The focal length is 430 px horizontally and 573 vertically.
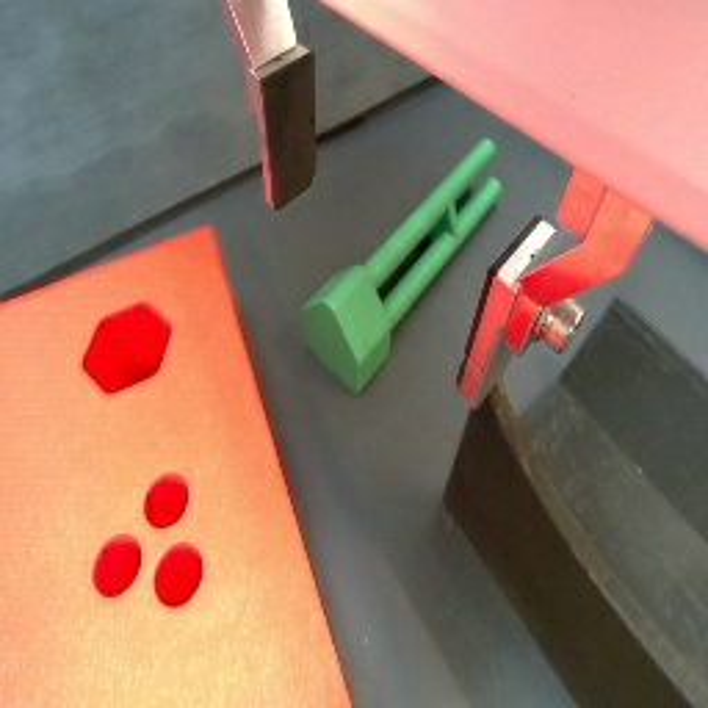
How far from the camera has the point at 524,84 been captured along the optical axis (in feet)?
0.204

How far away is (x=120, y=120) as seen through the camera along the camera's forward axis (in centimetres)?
26.2

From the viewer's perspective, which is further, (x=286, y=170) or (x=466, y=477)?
(x=466, y=477)

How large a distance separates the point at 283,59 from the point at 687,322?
24.5 cm

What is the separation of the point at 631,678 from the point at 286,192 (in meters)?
0.156

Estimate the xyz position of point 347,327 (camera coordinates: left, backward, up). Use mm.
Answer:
(-1, -201, 10)

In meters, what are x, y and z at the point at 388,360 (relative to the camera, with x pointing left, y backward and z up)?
(-0.023, -0.231, -0.002)

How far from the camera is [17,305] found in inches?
7.29

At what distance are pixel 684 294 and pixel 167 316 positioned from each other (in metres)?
0.281

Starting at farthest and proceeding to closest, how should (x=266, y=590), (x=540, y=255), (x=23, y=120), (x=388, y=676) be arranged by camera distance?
1. (x=23, y=120)
2. (x=388, y=676)
3. (x=266, y=590)
4. (x=540, y=255)

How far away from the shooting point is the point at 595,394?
0.672ft

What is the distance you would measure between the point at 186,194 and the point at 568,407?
244 millimetres

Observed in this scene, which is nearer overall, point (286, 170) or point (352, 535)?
point (286, 170)

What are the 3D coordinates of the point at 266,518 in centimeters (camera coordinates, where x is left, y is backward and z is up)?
(2.6, -14.1, -4.0)

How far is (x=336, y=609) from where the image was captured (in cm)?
17.6

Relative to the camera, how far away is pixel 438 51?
0.231ft

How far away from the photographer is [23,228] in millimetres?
247

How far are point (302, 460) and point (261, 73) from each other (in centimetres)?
12.8

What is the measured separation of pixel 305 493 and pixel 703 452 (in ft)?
0.557

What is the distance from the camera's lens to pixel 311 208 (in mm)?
288

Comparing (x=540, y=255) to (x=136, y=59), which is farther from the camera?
(x=136, y=59)

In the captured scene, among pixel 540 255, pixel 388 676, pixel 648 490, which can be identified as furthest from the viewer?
pixel 648 490

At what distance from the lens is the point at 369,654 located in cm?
16.8
